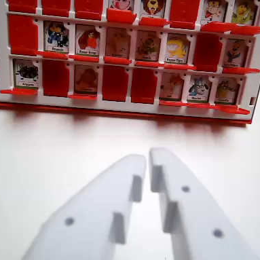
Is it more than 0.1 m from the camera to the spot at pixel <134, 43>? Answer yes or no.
Yes

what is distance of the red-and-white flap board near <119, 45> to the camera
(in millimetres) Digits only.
248

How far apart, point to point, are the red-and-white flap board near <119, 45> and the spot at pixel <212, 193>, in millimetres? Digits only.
178

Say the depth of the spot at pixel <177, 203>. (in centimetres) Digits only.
7.1

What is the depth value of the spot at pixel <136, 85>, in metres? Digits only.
0.255

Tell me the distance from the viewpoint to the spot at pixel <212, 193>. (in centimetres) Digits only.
23.4

